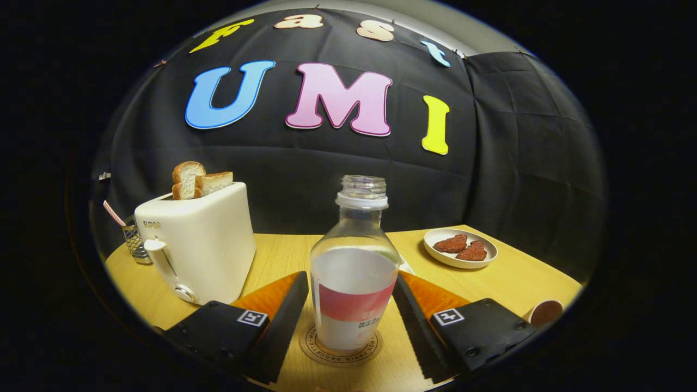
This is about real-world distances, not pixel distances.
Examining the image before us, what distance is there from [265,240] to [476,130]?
3.644ft

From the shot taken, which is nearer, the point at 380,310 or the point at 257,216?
the point at 380,310

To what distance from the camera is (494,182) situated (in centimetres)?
70.8

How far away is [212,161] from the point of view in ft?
1.268

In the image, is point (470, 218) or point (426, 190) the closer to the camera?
point (426, 190)

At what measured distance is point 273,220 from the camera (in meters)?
0.491

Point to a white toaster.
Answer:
(199, 245)

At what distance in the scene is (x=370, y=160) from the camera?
55.5 centimetres

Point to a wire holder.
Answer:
(133,239)

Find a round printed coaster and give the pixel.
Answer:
(342, 359)

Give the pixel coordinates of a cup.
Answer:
[545, 312]

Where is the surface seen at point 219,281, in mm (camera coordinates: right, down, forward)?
(-153, 103, 141)

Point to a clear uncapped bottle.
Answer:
(354, 272)

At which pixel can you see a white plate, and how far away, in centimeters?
(460, 249), 36.0 centimeters

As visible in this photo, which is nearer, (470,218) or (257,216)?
(257,216)

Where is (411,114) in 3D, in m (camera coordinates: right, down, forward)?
(0.223, -0.389, 0.571)

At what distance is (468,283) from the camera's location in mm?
242

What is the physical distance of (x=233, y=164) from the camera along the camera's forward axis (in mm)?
415

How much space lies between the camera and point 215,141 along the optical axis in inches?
14.76

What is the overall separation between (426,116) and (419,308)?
2.436ft

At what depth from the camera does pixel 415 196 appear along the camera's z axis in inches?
25.74

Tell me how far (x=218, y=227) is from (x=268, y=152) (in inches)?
13.92

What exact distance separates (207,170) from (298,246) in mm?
380
